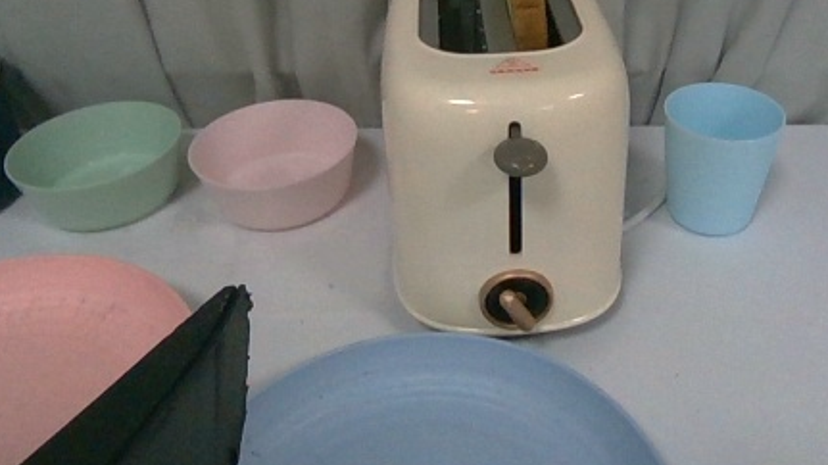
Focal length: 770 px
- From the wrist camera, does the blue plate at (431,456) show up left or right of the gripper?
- Left
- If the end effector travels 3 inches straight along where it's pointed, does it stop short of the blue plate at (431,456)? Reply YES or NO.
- YES
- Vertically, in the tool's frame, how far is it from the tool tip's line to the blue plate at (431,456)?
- Down by 10.0 inches
